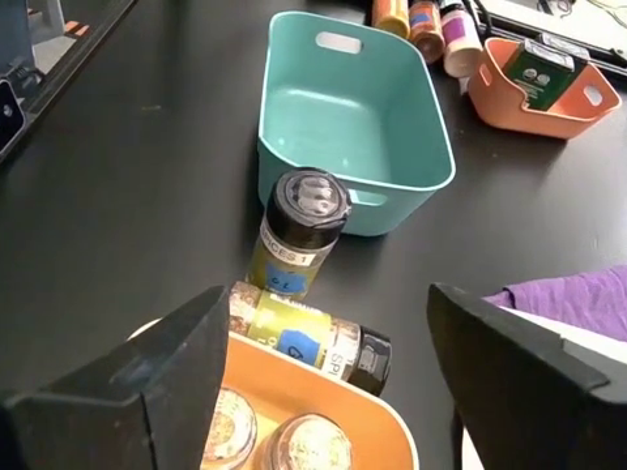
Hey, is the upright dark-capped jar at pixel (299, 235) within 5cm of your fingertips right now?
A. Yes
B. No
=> B
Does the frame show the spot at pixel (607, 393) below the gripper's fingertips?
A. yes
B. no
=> A
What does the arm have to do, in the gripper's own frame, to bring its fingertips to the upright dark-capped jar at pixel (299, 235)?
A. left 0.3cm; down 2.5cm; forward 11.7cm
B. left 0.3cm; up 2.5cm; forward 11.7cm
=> A
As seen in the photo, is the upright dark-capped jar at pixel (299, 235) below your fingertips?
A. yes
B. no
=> B
